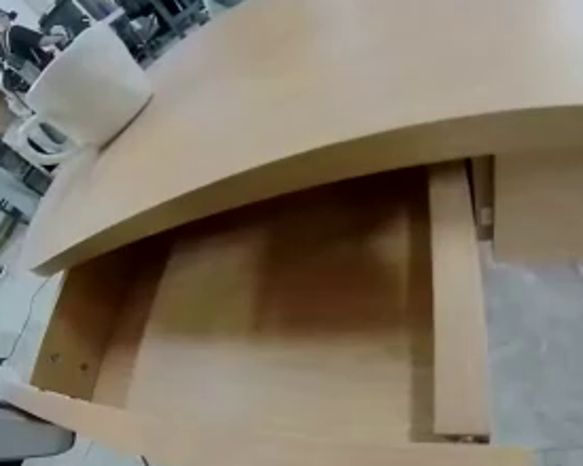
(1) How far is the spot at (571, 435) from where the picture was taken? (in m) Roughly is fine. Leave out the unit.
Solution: 0.27
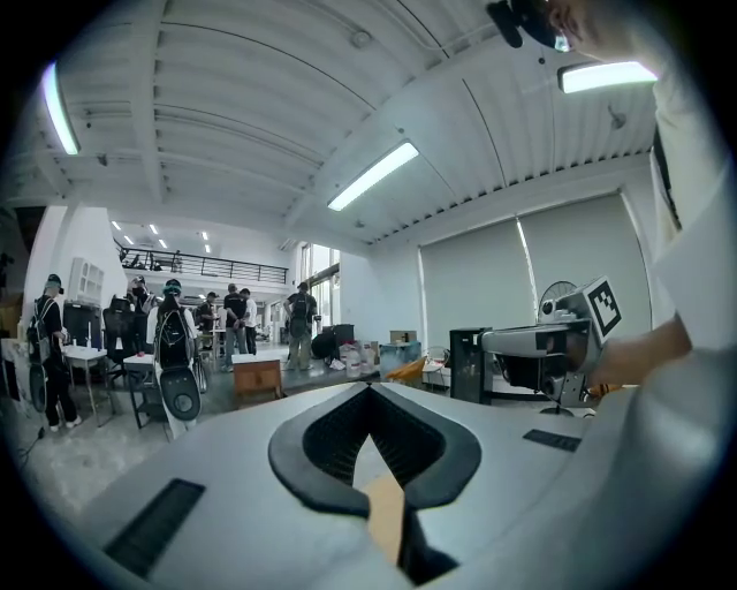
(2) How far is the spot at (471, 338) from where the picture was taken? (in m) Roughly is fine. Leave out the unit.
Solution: 1.67
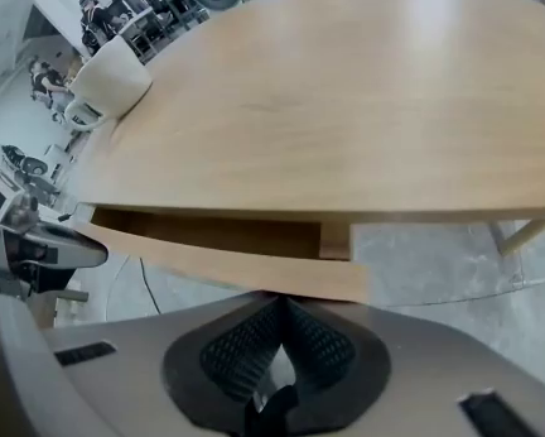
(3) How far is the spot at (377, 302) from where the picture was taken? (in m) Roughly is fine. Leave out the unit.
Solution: 0.42
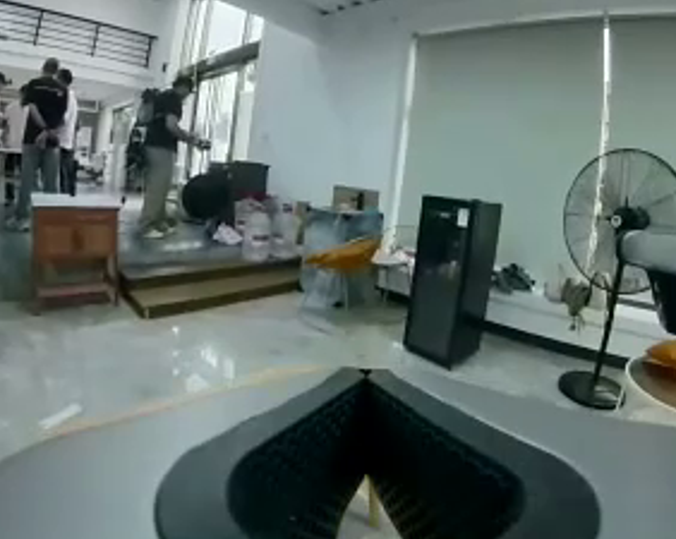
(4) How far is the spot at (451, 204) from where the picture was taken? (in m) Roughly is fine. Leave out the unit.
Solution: 2.12
